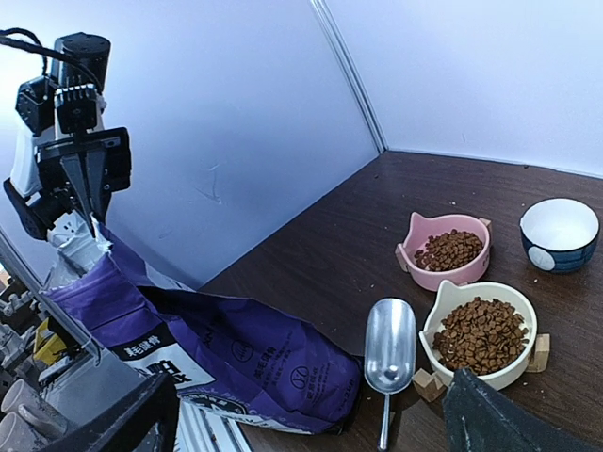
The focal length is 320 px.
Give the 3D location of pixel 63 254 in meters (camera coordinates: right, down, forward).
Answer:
(-0.264, 0.034, 0.277)

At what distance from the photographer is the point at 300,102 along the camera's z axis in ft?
2.664

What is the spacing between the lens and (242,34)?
694 millimetres

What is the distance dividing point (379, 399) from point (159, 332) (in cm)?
26.4

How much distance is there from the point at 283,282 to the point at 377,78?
60.1 centimetres

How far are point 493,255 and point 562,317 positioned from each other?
15.4 centimetres

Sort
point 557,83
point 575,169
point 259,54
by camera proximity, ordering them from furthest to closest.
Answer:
1. point 259,54
2. point 575,169
3. point 557,83

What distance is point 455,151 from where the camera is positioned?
74.0 centimetres

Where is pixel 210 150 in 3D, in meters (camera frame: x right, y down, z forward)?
(-0.227, -0.175, 0.725)

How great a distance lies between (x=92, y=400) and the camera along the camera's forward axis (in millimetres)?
518

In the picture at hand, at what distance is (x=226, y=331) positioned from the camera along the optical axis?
246 millimetres

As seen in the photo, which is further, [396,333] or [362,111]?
[362,111]

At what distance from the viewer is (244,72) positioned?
722 mm

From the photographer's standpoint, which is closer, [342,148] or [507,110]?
[507,110]

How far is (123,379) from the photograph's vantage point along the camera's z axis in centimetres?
54.4

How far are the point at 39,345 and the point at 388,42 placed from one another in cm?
137.1

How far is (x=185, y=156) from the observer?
2.291ft

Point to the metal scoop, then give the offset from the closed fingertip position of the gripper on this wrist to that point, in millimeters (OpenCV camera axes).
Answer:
(389,344), offset (94, 83, 249)
